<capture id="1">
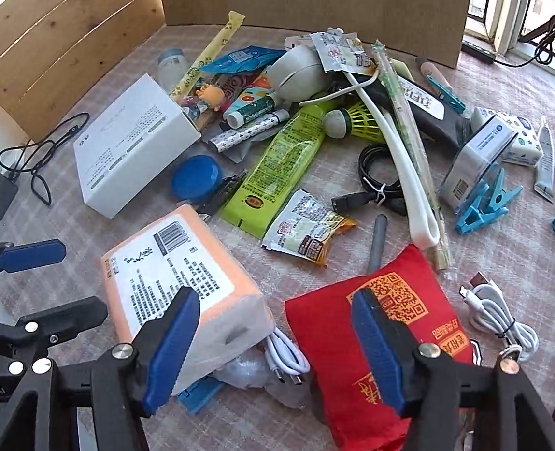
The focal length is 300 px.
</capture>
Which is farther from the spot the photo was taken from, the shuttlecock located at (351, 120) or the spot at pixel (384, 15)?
The spot at pixel (384, 15).

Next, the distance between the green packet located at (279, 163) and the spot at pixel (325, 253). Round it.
Approx. 9 cm.

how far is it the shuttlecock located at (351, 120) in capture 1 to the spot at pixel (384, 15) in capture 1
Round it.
Approx. 20 cm.

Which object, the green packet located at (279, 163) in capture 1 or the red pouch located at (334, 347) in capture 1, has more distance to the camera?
The green packet.

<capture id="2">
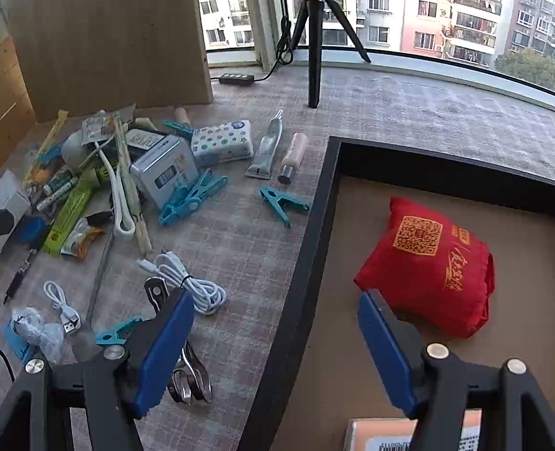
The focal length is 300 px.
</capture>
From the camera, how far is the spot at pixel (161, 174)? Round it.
Approx. 29 cm.

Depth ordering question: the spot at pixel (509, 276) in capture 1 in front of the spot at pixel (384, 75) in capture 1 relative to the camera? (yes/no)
Yes.

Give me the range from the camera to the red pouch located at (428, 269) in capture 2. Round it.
Approx. 20 cm.

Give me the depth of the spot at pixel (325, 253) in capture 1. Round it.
Approx. 22 cm.

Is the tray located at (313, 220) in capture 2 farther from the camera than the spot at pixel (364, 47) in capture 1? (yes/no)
No.

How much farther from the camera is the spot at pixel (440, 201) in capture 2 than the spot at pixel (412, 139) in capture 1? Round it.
7 cm.

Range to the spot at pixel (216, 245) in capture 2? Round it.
Approx. 29 cm.

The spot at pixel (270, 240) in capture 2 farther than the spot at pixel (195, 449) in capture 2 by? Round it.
Approx. 10 cm.

